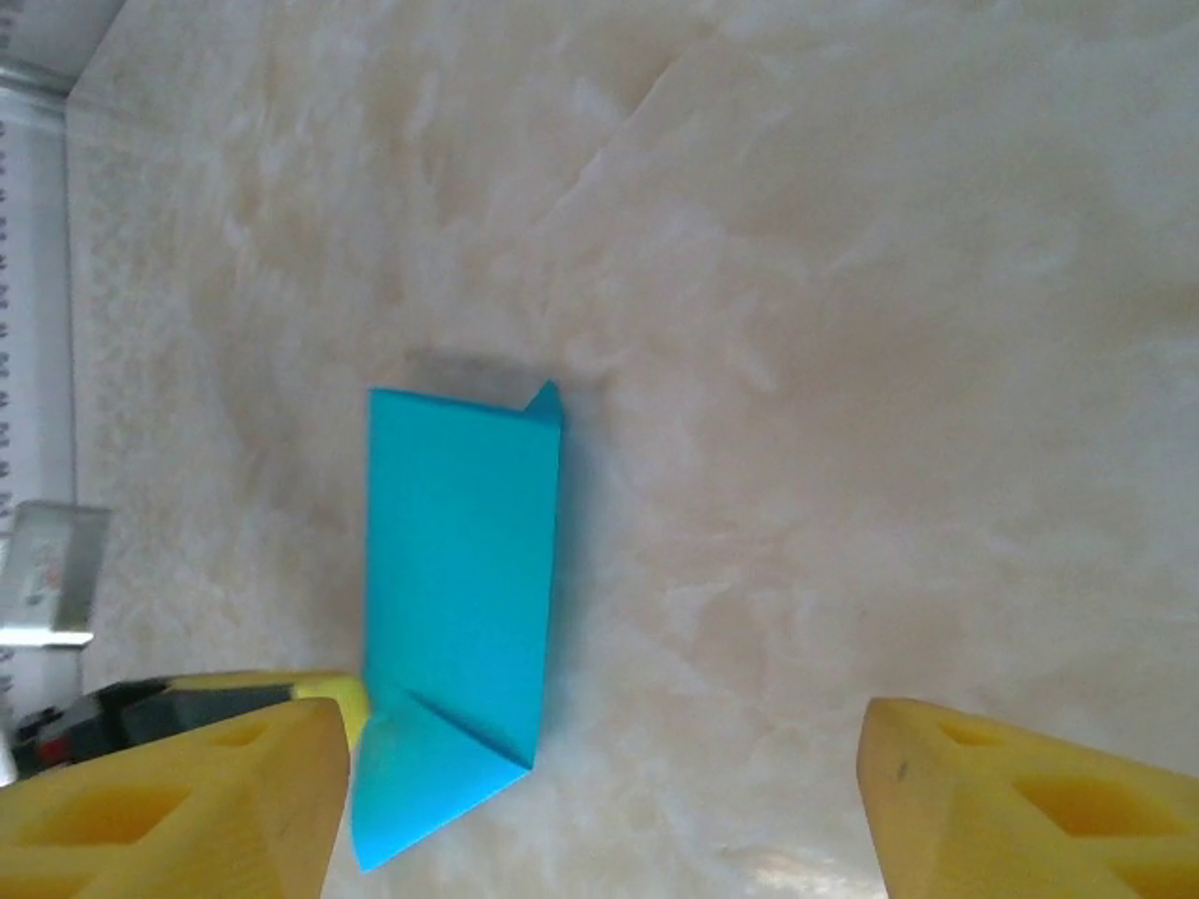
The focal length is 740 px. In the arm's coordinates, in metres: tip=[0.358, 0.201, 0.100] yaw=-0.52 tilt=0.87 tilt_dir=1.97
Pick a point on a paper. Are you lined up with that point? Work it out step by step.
Paper: at (461, 572)
Where the gripper would land if lowered straight down: (887, 630)
Error right in the picture ~ -0.124 m
Error up in the picture ~ 0.005 m
Picture right, in the arm's axes = (cos(yaw), sin(yaw)) = (cos(-0.52), sin(-0.52)) = (0.868, -0.497)
Picture up, in the arm's axes = (-sin(yaw), cos(yaw)) = (0.497, 0.868)
Move = error right * picture right + error up * picture up = -0.124 * (0.868, -0.497) + 0.005 * (0.497, 0.868) = (-0.105, 0.066) m
Target = tip + move = (0.358, 0.201) + (-0.105, 0.066) = (0.253, 0.267) m
Distance to move = sqrt((-0.105)**2 + 0.066**2) = 0.124 m
Lined up (within 0.02 m)? 0.124 >= 0.02, so no
